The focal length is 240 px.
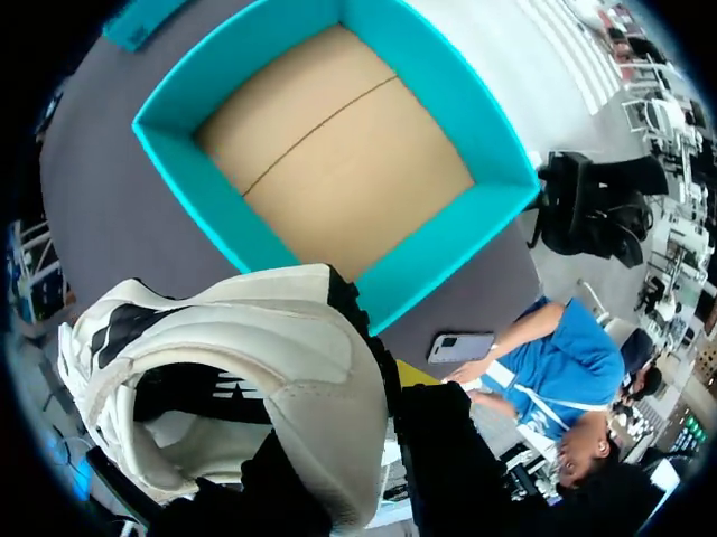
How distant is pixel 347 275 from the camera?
35.3 centimetres

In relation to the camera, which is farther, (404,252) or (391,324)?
(391,324)

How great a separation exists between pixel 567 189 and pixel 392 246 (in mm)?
893

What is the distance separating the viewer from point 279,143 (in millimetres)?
269

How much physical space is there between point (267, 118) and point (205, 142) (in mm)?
103

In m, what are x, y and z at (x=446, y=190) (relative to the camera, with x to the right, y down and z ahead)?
(0.108, -0.128, 0.330)

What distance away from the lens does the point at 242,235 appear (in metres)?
0.221

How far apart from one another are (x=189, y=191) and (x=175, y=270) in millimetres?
225

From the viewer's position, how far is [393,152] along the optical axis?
29.9 centimetres

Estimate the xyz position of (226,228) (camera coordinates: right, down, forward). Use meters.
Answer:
(-0.148, -0.046, 0.199)

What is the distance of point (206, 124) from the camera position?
22.9 centimetres

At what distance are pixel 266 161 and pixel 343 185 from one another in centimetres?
11.7

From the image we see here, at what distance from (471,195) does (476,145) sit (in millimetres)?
79

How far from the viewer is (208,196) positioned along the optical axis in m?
0.199

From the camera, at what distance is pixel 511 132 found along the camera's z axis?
0.182 meters

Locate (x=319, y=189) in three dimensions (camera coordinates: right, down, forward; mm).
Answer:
(-76, -117, 303)

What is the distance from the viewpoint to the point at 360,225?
330 mm

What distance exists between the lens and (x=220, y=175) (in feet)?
0.850

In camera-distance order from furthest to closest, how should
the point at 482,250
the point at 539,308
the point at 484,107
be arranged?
1. the point at 539,308
2. the point at 482,250
3. the point at 484,107

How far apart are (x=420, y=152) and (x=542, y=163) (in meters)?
1.418

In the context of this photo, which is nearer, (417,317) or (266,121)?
(266,121)

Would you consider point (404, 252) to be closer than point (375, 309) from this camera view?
No

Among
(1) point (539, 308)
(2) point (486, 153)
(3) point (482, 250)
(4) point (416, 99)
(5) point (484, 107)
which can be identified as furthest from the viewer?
(1) point (539, 308)
